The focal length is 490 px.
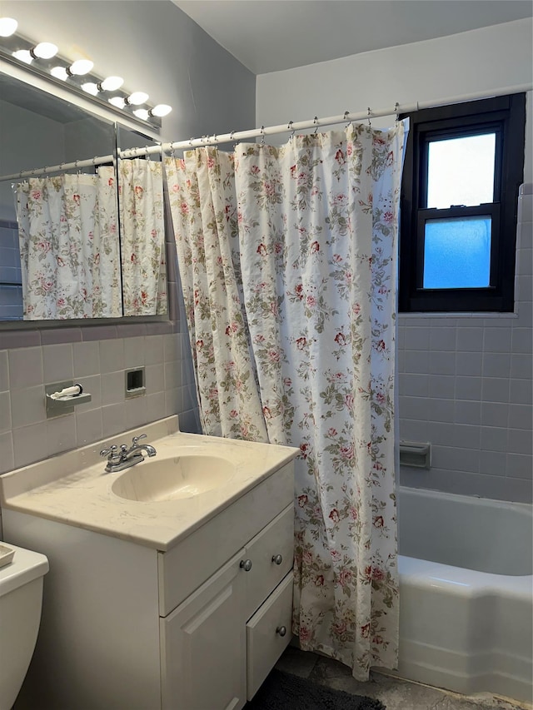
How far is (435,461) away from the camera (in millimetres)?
2453

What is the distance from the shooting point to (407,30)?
85.4 inches

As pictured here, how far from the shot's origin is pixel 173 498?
161 centimetres

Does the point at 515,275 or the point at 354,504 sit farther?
the point at 515,275

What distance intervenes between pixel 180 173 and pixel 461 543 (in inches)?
81.1

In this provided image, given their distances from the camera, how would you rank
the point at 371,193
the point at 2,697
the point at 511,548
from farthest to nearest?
the point at 511,548
the point at 371,193
the point at 2,697

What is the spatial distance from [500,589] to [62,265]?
1.73m

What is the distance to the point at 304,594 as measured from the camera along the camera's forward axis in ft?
5.81

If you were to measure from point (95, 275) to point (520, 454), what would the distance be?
1988mm

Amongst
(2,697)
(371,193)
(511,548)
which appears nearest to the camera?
(2,697)

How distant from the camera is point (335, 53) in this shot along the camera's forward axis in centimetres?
237

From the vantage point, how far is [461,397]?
237 cm

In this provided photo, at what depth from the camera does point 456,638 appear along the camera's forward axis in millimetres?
1640

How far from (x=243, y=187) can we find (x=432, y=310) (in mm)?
1245

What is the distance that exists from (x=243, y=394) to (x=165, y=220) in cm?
74

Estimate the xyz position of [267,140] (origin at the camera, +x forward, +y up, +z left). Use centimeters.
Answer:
(256, 111, -1)

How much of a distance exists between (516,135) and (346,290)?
131cm

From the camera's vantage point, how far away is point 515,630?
1607 mm

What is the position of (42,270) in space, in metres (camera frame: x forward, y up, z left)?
(1.42, 0.24, 0.64)

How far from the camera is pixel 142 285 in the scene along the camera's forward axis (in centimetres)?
182

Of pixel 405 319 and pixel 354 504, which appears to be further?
pixel 405 319

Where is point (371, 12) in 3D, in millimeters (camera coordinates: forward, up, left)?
(2025, 1405, -431)

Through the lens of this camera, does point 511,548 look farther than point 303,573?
Yes
